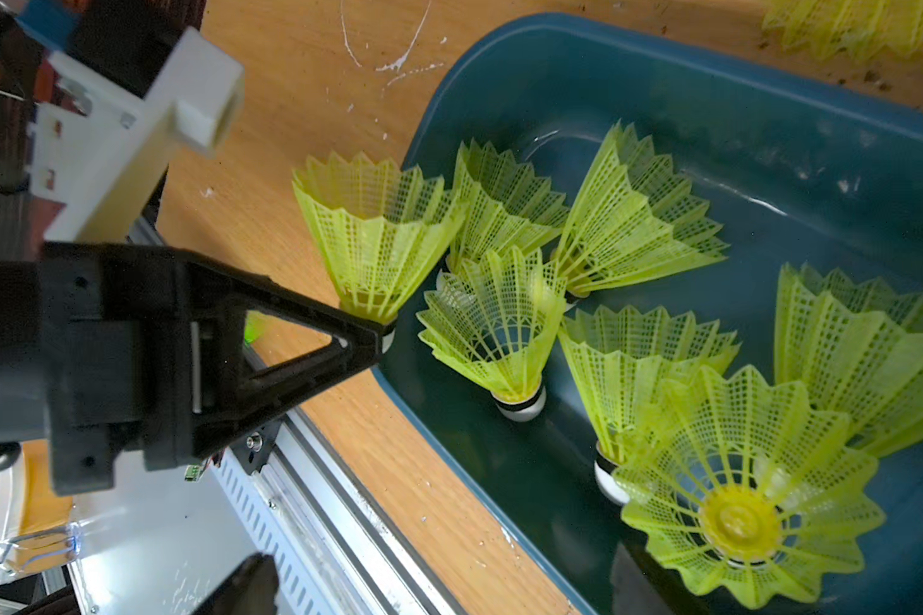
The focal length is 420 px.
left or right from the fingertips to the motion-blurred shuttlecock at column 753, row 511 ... Right
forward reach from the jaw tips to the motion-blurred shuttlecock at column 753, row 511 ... 48mm
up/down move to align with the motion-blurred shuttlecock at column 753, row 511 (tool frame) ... 33mm down
